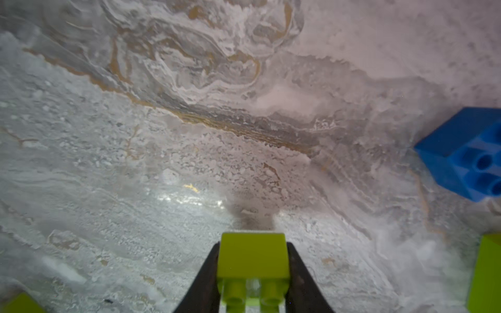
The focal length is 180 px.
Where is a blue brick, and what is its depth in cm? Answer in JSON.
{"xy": [446, 151], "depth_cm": 8.6}
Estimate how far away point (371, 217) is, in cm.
11.5
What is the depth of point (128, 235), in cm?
12.2
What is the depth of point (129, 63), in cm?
9.3
